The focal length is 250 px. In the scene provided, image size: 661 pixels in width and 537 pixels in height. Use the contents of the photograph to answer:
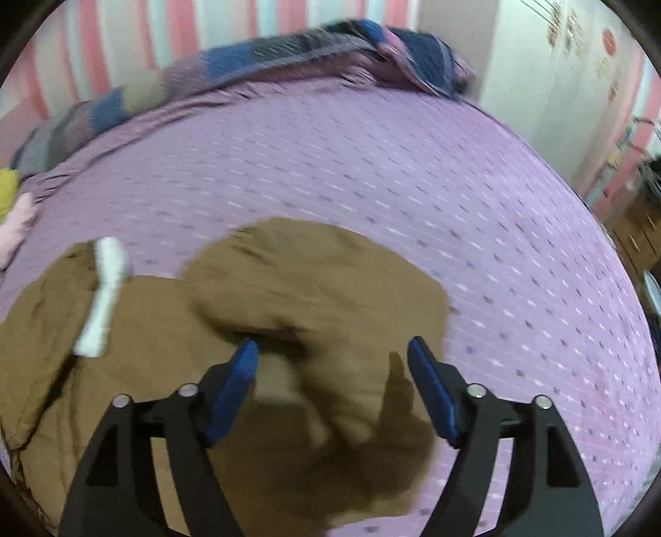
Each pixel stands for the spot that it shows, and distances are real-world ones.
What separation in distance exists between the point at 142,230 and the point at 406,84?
35.97 inches

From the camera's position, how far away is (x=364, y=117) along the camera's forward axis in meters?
0.564

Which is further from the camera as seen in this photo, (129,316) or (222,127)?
(222,127)

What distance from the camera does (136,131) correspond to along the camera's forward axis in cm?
54.0

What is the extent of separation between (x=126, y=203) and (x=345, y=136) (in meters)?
0.489

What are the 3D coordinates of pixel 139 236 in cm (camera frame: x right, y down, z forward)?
(-31.7, -5.9, 33.2)

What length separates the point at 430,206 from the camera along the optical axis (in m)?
0.371

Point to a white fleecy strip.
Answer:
[103,298]

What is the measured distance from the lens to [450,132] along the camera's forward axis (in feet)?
1.795

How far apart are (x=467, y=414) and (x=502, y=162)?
2.140 feet

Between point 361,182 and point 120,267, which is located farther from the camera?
point 361,182

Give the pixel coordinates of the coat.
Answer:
[289,306]

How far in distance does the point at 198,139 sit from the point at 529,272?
0.743 meters

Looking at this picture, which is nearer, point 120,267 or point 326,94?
point 120,267

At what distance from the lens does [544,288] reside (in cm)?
28.8

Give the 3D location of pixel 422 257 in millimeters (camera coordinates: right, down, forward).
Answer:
(117, -19, 315)

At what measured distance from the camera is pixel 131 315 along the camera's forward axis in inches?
8.29

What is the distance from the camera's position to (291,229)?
252 millimetres

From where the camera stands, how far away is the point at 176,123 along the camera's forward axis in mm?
583
